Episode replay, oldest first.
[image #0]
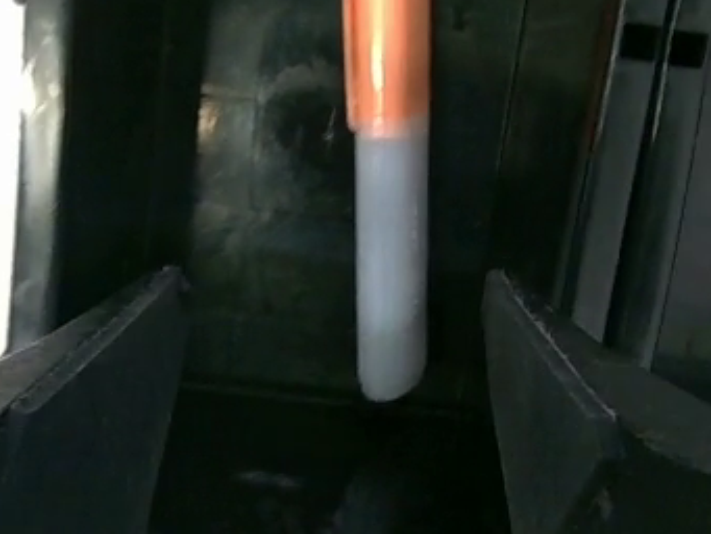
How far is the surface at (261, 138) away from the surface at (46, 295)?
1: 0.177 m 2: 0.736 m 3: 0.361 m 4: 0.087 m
4
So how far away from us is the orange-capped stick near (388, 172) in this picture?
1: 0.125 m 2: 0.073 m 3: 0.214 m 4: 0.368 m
3
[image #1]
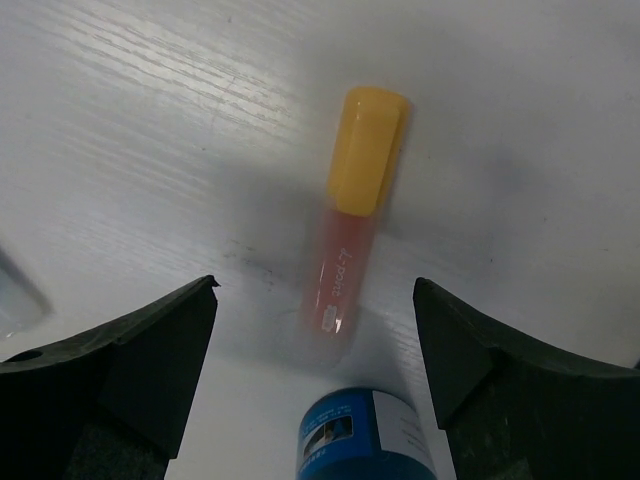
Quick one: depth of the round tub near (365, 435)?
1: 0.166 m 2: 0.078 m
1
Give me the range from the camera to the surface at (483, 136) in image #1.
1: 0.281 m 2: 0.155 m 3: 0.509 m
2
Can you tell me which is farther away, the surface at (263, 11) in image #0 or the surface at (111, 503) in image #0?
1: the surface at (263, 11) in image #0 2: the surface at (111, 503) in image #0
1
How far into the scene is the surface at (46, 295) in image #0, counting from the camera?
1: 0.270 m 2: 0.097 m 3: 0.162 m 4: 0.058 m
3
